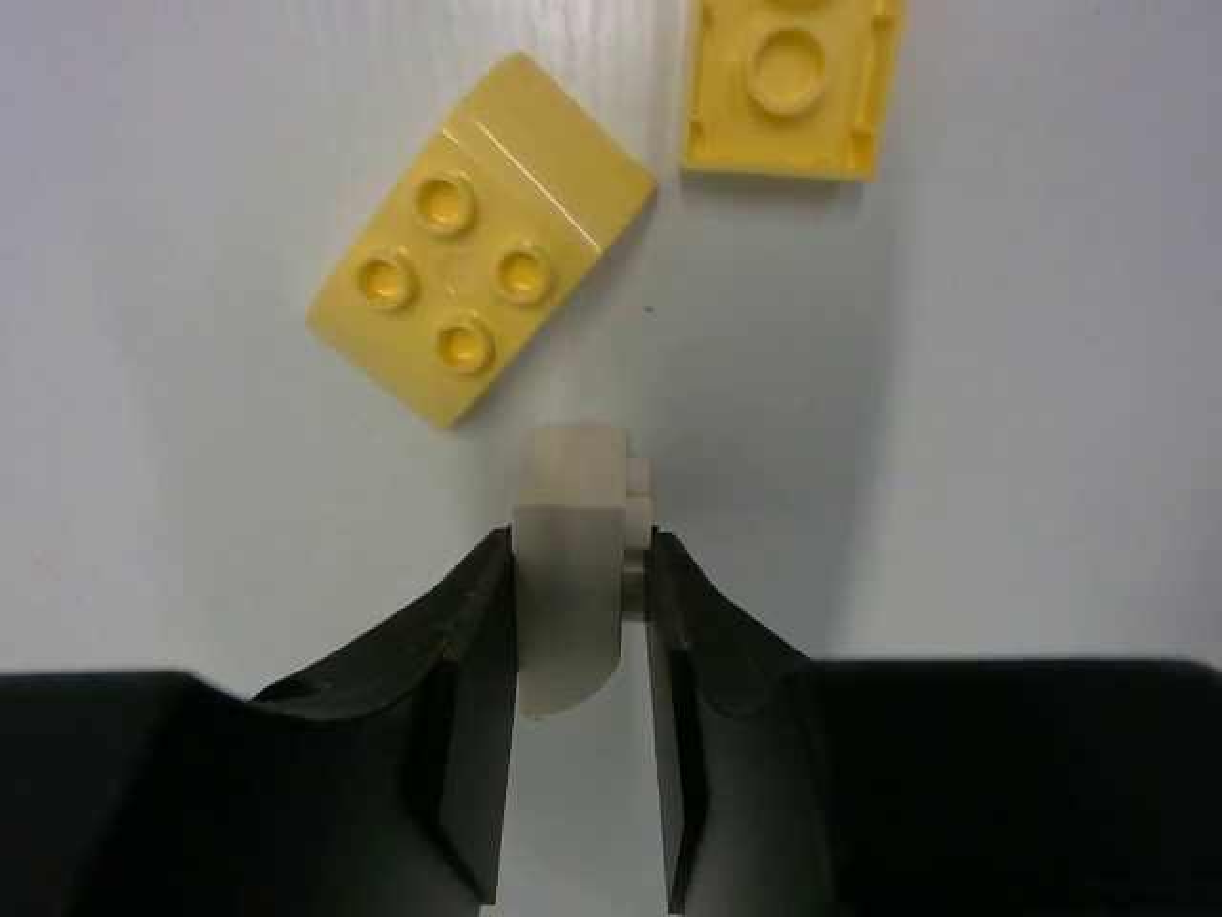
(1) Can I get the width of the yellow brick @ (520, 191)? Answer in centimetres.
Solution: 3.1 cm
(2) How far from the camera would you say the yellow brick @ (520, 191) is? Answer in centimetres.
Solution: 11.5 cm
